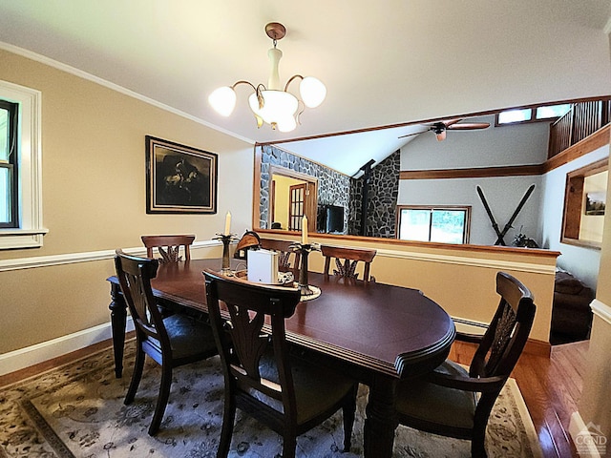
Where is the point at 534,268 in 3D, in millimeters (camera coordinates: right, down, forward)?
(2135, 370, 2678)

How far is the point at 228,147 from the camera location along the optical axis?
149 inches

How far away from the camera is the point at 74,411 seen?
1.68 m

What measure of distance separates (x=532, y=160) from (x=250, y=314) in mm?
7798

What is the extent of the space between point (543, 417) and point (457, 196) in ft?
20.8

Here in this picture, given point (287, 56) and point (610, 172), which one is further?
point (287, 56)

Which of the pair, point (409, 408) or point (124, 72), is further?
point (124, 72)

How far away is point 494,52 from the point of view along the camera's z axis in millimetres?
1824

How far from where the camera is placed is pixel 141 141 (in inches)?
109

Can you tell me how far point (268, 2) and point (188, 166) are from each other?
2148 mm

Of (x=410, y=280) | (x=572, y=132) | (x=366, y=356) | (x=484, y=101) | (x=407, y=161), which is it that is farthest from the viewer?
(x=407, y=161)

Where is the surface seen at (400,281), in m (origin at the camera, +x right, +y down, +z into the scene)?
(1.10, 0.61, 3.31)

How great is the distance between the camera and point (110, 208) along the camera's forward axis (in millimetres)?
2580

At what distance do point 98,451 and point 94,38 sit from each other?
237cm

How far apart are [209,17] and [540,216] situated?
7.57 m

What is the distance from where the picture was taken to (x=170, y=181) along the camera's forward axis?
3055 millimetres

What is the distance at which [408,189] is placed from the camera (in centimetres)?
790

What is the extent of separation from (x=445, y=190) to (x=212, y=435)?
7.52 m

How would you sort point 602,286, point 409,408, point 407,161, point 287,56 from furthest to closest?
point 407,161, point 287,56, point 602,286, point 409,408

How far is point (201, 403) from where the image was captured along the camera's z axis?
70.6 inches

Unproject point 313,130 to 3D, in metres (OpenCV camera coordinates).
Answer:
(0.10, -1.25, 3.62)

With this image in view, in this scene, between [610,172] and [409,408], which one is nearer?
[409,408]

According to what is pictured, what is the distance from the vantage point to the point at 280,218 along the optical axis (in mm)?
7461
